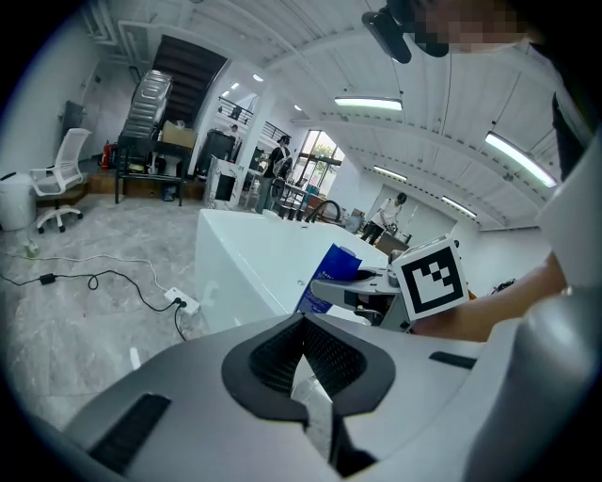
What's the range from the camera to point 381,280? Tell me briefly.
Point 381,280 sits about 17.1 cm away.
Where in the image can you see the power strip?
183,301
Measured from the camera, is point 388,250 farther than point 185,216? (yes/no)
yes
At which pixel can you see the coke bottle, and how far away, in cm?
I can't spot any coke bottle.
